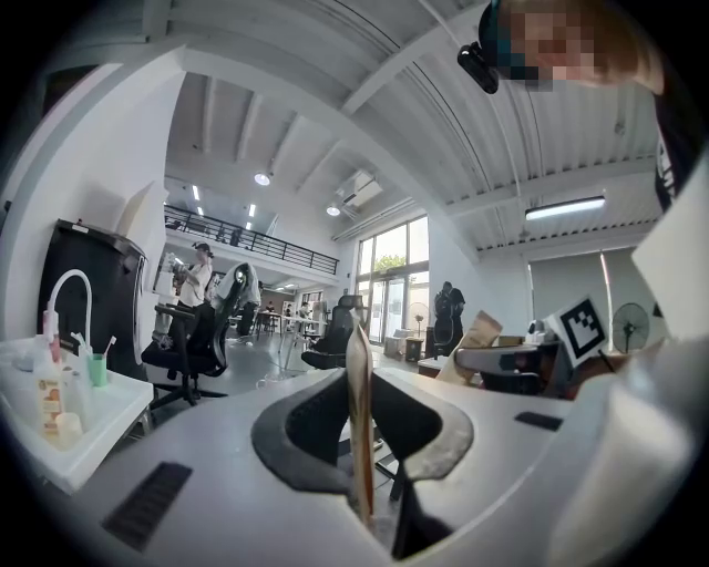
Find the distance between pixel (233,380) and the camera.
1.42 m
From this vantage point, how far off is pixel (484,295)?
3.12 m
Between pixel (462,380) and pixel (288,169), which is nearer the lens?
pixel (462,380)
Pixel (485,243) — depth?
2.96 m
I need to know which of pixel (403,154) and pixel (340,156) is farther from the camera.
pixel (340,156)
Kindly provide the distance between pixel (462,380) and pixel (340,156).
5.90 m
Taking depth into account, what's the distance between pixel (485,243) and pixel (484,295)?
1.12 m
